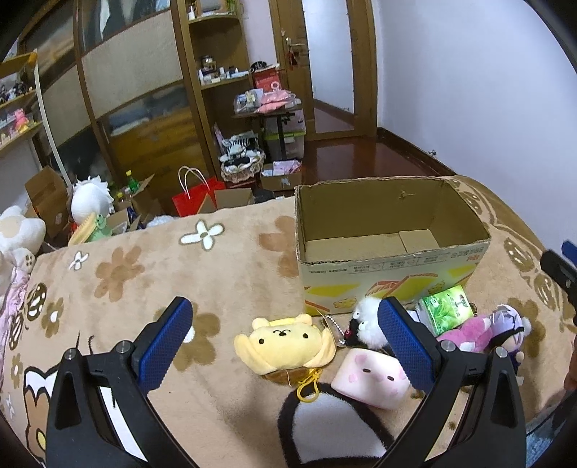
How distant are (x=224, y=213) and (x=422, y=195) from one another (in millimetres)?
390

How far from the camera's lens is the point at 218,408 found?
191mm

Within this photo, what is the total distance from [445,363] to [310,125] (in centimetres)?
206.4

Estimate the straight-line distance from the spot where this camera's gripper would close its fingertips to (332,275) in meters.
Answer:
0.09

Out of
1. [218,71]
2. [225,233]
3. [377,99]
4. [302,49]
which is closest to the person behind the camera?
[225,233]

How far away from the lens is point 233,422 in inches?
7.05

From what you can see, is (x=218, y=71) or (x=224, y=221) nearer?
(x=224, y=221)

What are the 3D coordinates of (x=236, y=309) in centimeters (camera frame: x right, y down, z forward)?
(-7.0, 10.5, 29.8)

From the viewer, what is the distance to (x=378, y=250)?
0.34 metres

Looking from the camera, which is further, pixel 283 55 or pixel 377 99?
pixel 377 99

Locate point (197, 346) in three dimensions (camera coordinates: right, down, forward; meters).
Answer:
(-0.119, 0.150, 0.255)

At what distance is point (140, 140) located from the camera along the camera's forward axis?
111.5cm

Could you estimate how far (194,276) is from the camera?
0.35 m

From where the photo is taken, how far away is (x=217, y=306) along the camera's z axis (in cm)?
30.4

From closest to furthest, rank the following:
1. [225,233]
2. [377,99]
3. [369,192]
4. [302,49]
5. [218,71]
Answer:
[369,192]
[225,233]
[218,71]
[302,49]
[377,99]

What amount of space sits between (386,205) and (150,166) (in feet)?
4.78

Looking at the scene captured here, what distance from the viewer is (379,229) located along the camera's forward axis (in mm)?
354

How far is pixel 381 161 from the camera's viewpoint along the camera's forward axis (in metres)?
1.59

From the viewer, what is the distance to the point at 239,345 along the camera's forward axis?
0.22 metres

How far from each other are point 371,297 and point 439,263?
88 mm

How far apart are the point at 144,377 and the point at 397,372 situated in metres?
0.21

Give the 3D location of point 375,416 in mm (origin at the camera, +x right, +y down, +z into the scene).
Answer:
(98, 198, 168)

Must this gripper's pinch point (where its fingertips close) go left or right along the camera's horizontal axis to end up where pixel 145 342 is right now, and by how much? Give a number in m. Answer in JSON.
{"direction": "left", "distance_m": 0.053}

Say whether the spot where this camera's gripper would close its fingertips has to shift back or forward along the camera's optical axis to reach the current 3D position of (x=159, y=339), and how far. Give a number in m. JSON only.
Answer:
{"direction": "back", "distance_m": 0.061}

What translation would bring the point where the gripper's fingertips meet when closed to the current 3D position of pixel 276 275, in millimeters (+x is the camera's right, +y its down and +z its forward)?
(-13, 26, 201)

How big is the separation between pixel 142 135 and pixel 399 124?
202.8 cm

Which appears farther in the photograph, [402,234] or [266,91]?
[266,91]
